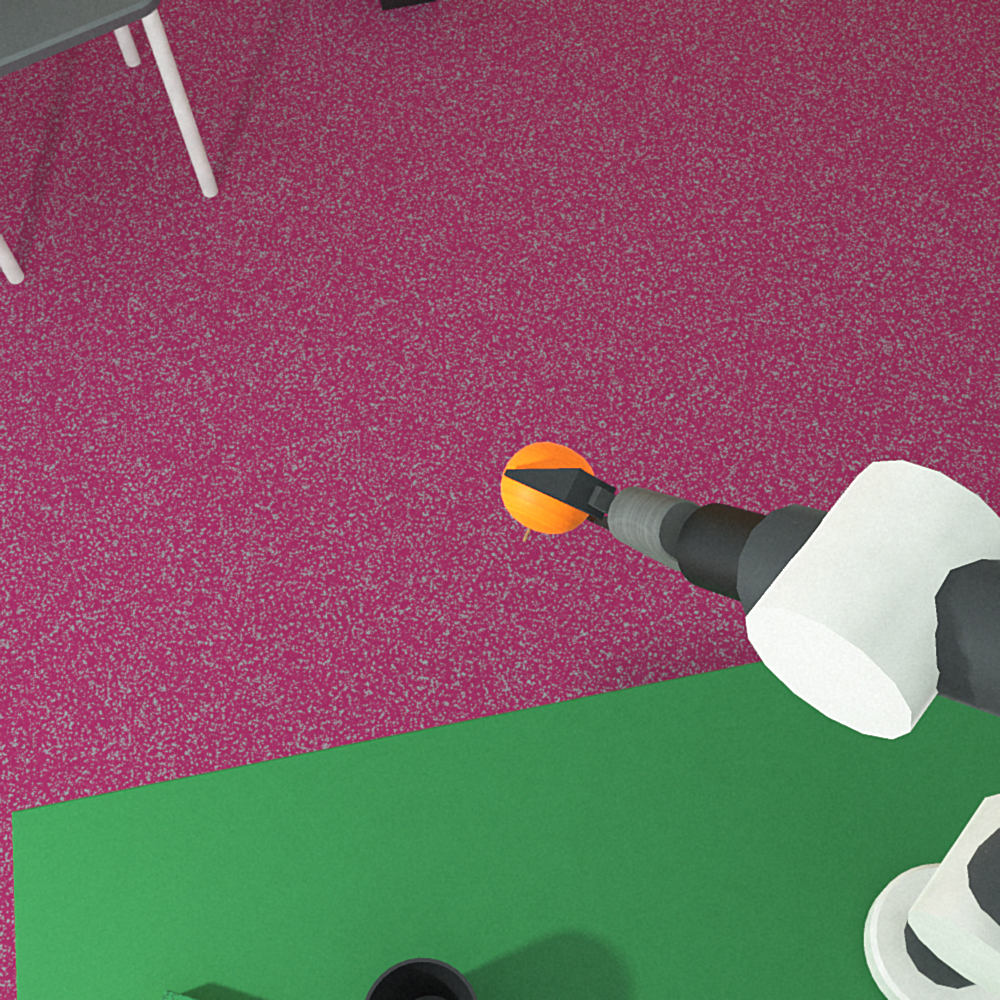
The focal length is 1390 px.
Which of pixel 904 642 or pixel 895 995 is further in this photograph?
pixel 895 995

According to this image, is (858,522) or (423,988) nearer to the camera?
(858,522)

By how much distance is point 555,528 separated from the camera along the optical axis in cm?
95.6

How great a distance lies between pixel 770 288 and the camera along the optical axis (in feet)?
7.857

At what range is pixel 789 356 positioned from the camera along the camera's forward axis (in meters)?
2.328

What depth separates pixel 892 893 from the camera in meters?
1.111

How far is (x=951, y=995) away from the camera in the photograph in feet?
3.521

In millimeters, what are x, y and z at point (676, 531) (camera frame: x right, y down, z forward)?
(102, 18, 798)

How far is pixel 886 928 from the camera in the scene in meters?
1.098

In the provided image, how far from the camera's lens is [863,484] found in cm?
69.1

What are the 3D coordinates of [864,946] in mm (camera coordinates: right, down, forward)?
(295, 361, 1122)

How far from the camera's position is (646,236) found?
8.068 feet

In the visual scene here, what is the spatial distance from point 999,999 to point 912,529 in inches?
23.16

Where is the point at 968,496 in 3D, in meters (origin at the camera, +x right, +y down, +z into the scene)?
(0.224, -0.002, 0.663)

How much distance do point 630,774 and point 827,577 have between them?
0.586 meters

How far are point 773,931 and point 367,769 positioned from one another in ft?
1.207

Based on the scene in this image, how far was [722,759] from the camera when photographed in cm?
120.4

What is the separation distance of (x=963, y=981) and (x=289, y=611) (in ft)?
4.294

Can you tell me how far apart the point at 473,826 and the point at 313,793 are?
0.469 ft

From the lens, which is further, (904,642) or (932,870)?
(932,870)

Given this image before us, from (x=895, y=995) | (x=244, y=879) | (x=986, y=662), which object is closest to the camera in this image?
(x=986, y=662)

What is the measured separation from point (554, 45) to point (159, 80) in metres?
0.768

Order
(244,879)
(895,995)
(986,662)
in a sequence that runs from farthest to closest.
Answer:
(244,879) > (895,995) > (986,662)
